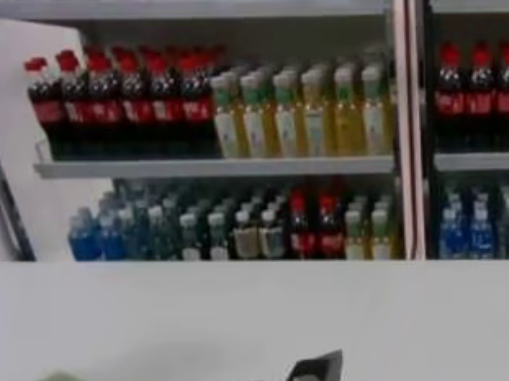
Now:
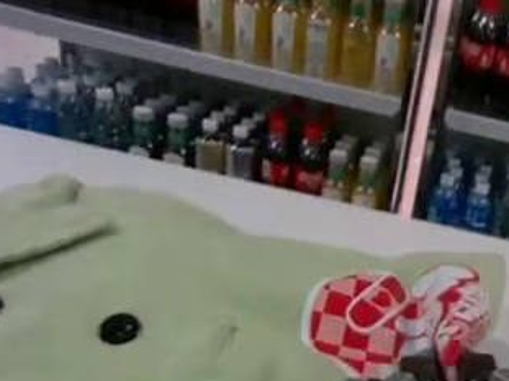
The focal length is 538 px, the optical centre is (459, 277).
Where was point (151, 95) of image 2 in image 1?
[191, 203]
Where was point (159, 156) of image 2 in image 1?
[207, 252]
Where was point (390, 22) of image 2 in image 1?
[371, 96]
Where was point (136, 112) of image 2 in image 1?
[182, 219]
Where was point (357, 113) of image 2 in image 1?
[360, 176]
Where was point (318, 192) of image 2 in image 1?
[341, 251]
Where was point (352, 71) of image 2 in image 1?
[348, 143]
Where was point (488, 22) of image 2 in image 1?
[453, 74]
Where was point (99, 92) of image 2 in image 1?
[150, 211]
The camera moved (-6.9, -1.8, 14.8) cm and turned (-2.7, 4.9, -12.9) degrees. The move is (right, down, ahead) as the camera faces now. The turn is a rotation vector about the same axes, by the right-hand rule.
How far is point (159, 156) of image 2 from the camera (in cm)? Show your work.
Same point in image 1: (207, 252)
Lens distortion: small
Corrected for the turn = (207, 252) rotated by (2.7, -4.9, 12.9) degrees = (163, 161)
Disparity in y = 161 - 156 = 5 px, too small to triangulate
Depth ≈ 122.1 cm
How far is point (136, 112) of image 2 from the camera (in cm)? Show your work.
Same point in image 1: (182, 219)
Lens distortion: small
Corrected for the turn = (182, 219) rotated by (2.7, -4.9, 12.9) degrees = (143, 120)
Disparity in y = 120 - 112 = 8 px, too small to triangulate
Depth ≈ 116.7 cm
